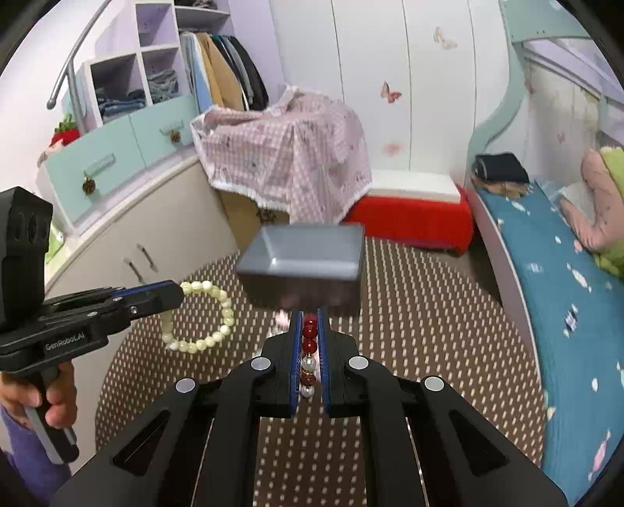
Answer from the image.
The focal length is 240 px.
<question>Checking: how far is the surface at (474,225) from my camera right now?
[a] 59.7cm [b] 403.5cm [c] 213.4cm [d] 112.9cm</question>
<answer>d</answer>
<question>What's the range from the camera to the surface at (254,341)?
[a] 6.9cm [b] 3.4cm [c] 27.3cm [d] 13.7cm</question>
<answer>c</answer>
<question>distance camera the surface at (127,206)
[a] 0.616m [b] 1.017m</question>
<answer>a</answer>
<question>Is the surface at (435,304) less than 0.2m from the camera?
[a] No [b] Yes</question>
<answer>a</answer>
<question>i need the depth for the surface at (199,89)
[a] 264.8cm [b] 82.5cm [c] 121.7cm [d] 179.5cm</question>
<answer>b</answer>
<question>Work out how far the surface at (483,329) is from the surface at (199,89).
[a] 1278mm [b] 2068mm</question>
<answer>a</answer>
